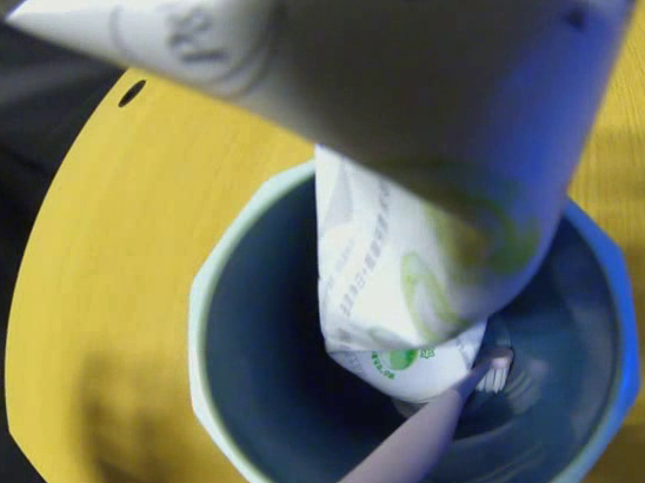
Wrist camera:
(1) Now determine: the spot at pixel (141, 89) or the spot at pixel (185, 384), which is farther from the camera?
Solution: the spot at pixel (141, 89)
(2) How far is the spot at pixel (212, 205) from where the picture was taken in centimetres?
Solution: about 26.6 cm
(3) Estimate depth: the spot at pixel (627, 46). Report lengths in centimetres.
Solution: about 17.0 cm
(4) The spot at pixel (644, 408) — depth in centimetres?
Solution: about 10.3 cm
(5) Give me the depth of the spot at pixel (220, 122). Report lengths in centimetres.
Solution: about 30.7 cm
